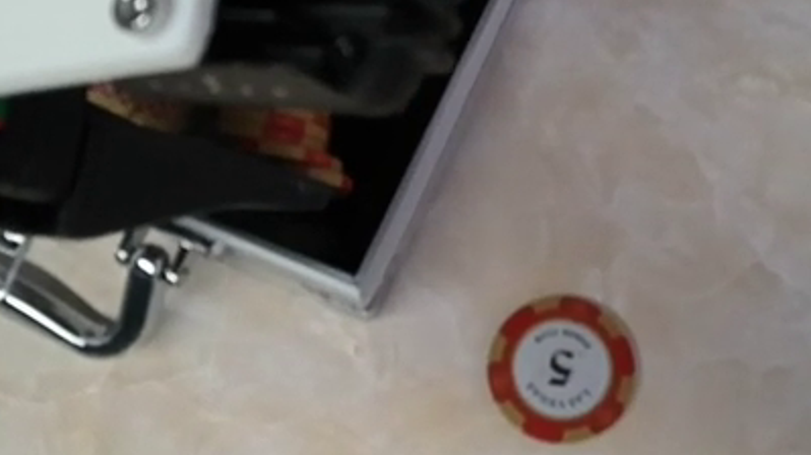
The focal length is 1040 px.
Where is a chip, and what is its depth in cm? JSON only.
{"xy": [562, 364], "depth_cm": 27.5}
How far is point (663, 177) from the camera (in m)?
0.296
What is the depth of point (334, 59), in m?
0.120
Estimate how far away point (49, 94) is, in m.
0.168
